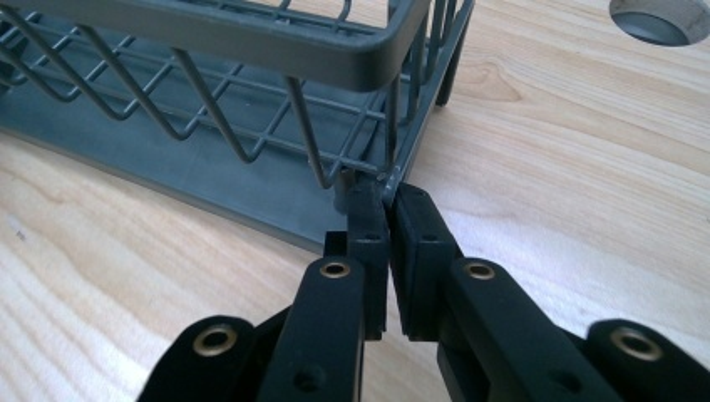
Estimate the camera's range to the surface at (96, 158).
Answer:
6.7 in
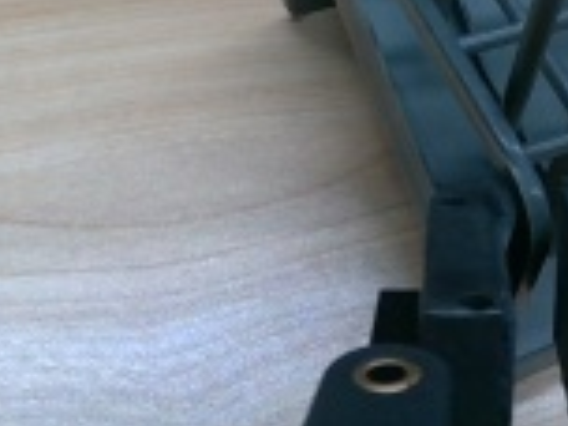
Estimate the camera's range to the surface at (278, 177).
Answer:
6.2 in
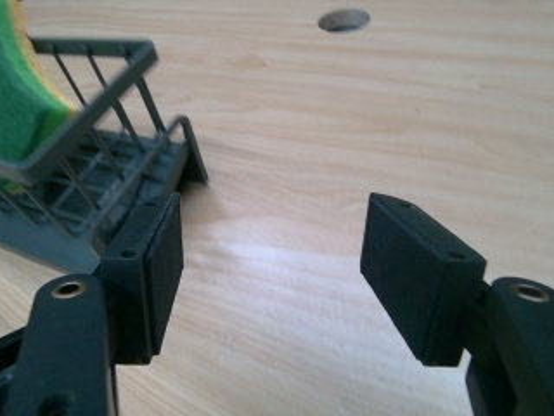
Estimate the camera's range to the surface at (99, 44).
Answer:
7.4 in
